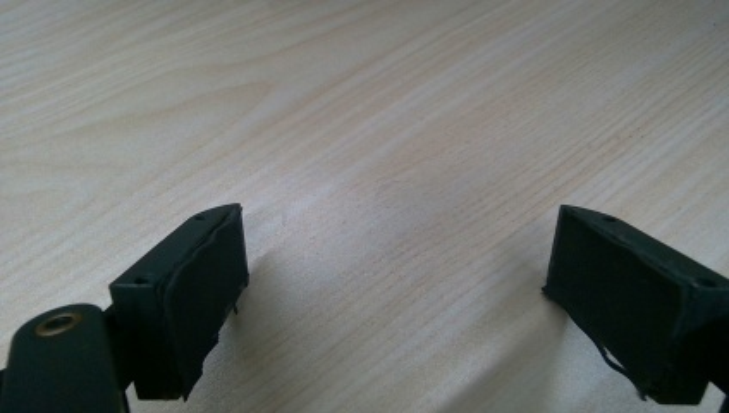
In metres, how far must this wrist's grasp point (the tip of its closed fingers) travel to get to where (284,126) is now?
0.053

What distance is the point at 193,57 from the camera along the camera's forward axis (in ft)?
0.473

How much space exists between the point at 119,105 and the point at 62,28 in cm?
5.7

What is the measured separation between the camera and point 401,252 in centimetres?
10.7

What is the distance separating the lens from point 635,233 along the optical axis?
7.7 centimetres

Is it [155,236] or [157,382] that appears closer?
[157,382]

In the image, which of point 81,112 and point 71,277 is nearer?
point 71,277

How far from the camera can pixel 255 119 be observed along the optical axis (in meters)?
0.130

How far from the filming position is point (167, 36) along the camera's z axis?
0.492 feet

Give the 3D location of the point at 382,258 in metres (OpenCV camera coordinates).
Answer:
(0.005, 0.015, 0.107)

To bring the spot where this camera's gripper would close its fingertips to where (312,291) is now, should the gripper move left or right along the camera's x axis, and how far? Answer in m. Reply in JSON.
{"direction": "left", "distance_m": 0.024}

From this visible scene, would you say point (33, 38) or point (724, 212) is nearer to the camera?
point (724, 212)

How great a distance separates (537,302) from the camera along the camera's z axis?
0.330 feet

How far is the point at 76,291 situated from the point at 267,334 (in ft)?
0.184

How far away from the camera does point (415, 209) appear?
0.114 metres

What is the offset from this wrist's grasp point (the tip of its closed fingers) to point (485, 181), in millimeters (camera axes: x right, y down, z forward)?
(29, -15, 4)

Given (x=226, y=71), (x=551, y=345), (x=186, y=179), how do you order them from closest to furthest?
(x=551, y=345) < (x=186, y=179) < (x=226, y=71)

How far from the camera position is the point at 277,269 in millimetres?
106

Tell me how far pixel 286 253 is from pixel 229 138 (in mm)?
47

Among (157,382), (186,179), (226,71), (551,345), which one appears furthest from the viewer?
(226,71)

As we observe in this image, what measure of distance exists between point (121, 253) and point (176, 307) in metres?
0.061

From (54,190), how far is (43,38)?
78 millimetres

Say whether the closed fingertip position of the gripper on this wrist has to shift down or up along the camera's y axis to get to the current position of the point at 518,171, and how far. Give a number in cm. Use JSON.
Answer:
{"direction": "up", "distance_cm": 1.9}

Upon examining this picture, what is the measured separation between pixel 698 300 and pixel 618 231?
0.062ft

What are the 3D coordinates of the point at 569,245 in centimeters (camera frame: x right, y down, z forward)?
(4.7, 0.9, 8.5)

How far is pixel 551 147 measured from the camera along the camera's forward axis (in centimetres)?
12.3

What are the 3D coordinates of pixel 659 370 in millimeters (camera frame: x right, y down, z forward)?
(53, 29, 66)
